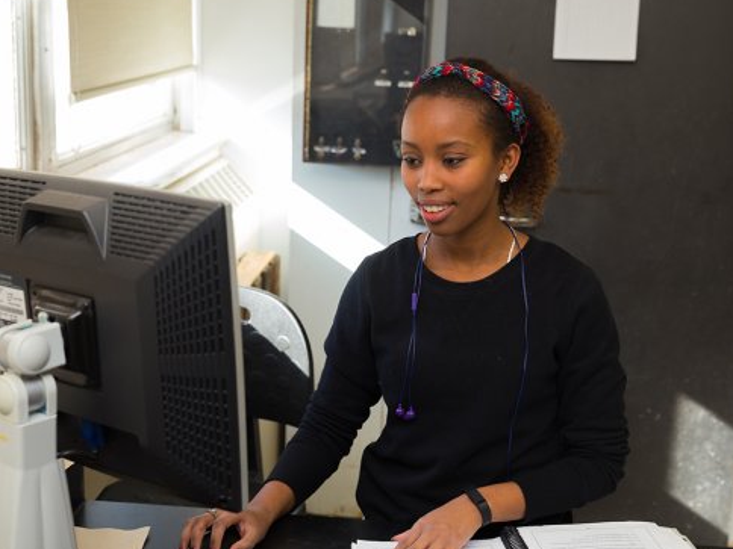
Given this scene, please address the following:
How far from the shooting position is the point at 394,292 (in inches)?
64.1

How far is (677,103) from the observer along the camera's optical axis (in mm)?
2575

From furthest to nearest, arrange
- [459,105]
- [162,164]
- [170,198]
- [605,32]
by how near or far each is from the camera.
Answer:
[162,164] > [605,32] > [459,105] > [170,198]

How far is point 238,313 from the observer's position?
102 cm

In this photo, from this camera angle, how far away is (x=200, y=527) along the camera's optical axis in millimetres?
1324

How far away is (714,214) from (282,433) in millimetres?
1392

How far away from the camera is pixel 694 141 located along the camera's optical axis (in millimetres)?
2592

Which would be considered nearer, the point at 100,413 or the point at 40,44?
the point at 100,413

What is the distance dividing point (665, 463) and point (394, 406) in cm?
140

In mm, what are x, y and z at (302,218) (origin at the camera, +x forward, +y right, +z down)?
(2813, -172, -149)

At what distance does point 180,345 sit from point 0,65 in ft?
5.78

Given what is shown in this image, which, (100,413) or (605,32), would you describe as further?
(605,32)

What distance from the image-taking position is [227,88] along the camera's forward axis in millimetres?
3713

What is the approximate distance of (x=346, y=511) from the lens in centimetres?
297

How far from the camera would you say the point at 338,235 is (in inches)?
110

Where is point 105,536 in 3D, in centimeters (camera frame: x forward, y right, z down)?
(138, -34, 34)

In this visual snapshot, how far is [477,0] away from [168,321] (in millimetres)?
1719

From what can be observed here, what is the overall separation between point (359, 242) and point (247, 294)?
2.99ft

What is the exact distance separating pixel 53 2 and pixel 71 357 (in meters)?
1.83

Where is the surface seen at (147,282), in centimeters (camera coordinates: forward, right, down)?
(103, -21, 1)

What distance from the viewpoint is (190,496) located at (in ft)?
3.73

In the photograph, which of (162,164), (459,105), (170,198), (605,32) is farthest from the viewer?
(162,164)

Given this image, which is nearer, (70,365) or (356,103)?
(70,365)
